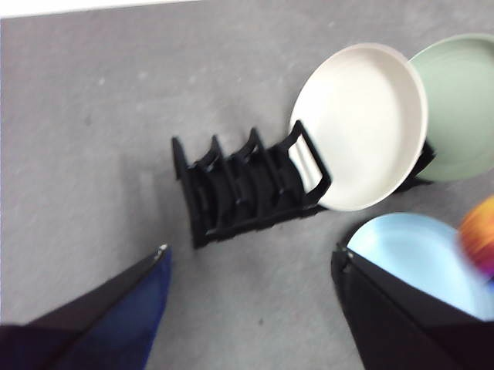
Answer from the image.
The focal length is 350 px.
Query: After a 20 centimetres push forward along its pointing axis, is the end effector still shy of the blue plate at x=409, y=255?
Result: Yes.
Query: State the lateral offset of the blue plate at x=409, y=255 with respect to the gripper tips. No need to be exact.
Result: Right by 21 centimetres.
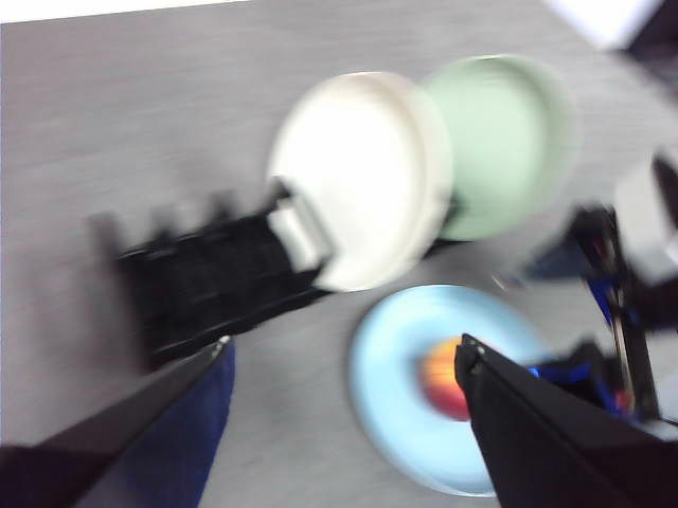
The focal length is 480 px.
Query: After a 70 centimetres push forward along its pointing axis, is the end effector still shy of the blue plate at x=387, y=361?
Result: No.
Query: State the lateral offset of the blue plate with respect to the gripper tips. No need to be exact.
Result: Right by 4 centimetres.
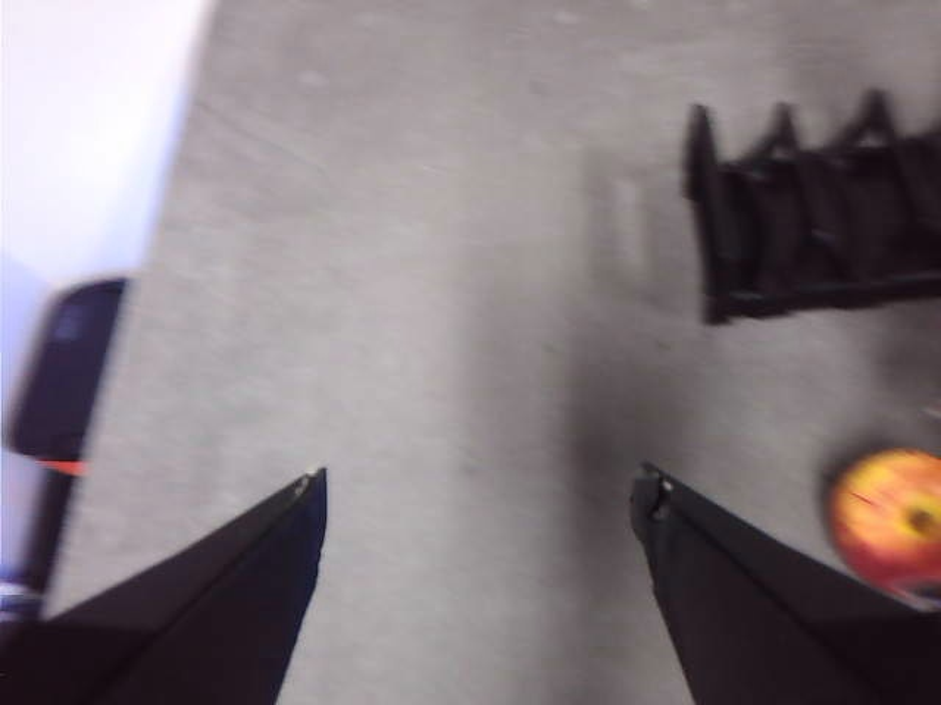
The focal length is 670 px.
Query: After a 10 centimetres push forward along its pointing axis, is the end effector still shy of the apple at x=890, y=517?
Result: Yes.
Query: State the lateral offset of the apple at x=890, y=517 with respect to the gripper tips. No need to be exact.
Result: Right by 19 centimetres.
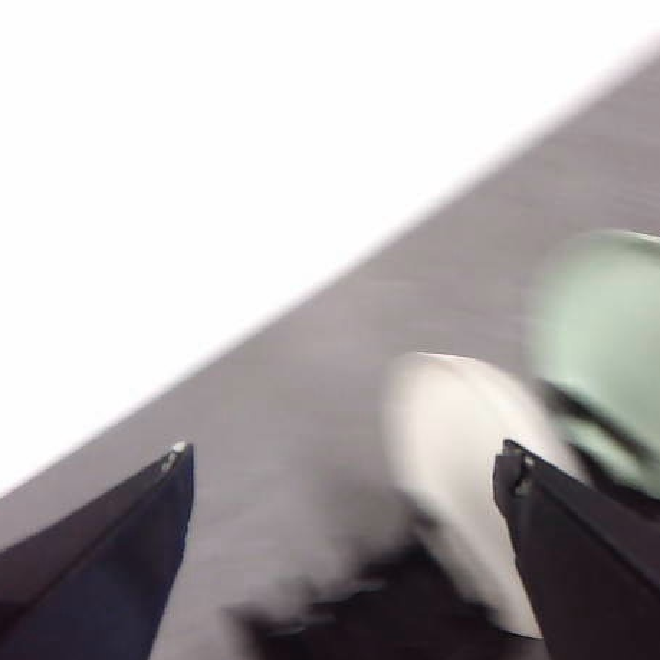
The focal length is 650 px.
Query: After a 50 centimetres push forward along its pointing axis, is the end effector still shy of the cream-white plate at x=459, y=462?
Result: No.
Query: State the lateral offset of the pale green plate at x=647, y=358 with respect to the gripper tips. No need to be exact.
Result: Right by 24 centimetres.
